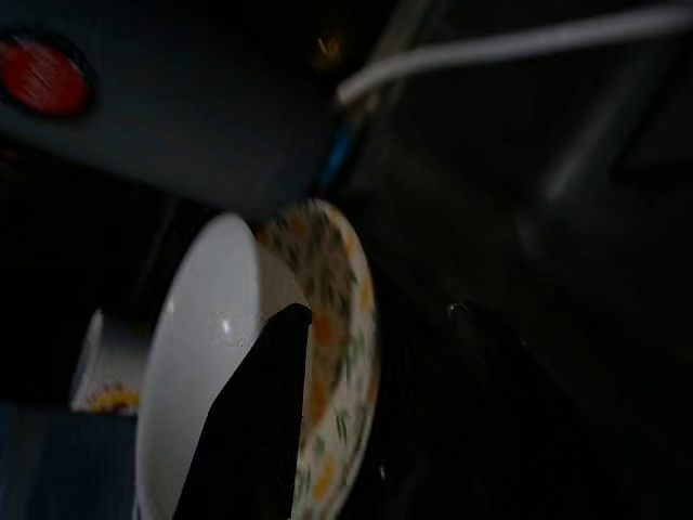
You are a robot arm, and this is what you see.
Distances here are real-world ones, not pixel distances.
The segment joining the spot at x=160, y=411 and the spot at x=214, y=333 has a length of 57 millimeters.
Measured point to point, the spot at x=624, y=140 and the spot at x=140, y=491 are 433 millimeters apart.
Looking at the spot at x=654, y=141 and the spot at x=140, y=491, the one further back is the spot at x=654, y=141.
The range from the camera to the spot at x=214, y=333 is 287 millimeters.
Given the spot at x=624, y=140 and the spot at x=160, y=411, the farther one from the lens is the spot at x=624, y=140.
Measured in 3D, the distance from the spot at x=654, y=141 to the spot at x=80, y=135 is 412 millimeters.
Of the two, the spot at x=402, y=134 and the spot at x=80, y=135, the farther is the spot at x=402, y=134.
